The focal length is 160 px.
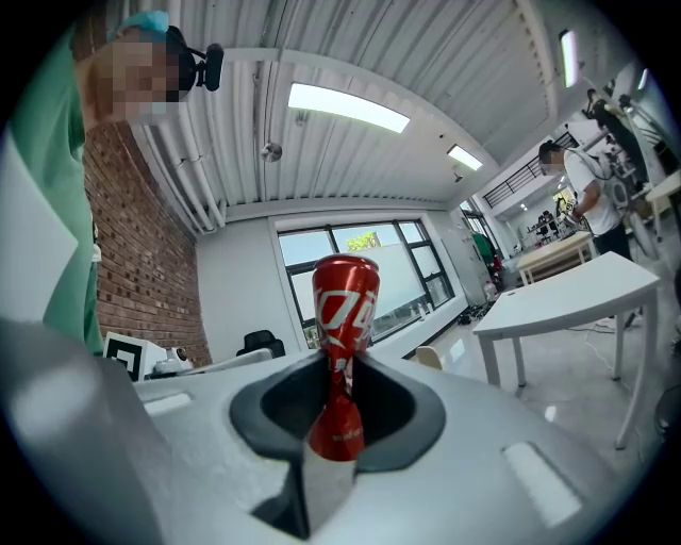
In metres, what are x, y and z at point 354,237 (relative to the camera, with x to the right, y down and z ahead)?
(0.242, -0.657, 3.054)

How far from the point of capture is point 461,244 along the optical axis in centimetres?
303.3

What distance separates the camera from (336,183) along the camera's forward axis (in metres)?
2.332

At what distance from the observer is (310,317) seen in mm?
2253

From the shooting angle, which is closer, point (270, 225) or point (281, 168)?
point (281, 168)

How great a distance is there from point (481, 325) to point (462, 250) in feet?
10.461

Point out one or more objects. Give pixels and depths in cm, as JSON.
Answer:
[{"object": "red can", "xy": [343, 325], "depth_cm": 10.0}]

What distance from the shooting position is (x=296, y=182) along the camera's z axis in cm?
204.3

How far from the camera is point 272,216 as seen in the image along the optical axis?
2.232 m

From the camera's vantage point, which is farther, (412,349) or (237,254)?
(412,349)

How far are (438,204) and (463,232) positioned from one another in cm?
122.0

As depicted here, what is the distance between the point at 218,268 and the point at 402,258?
10.725ft

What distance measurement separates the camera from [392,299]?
2.866 meters

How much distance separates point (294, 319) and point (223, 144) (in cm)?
212.3

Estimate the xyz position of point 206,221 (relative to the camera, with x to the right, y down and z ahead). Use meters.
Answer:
(-1.602, -0.592, 1.523)

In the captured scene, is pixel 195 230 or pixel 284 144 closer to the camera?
pixel 284 144

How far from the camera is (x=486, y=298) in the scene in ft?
8.854

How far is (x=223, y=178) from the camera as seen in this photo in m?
1.498
